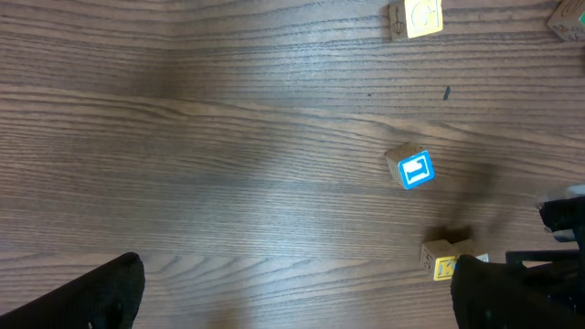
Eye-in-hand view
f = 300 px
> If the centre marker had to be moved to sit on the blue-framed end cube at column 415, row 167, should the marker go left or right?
right
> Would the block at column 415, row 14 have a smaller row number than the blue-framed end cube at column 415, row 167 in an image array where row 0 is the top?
yes
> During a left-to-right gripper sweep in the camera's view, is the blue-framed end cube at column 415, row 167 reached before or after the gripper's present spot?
after
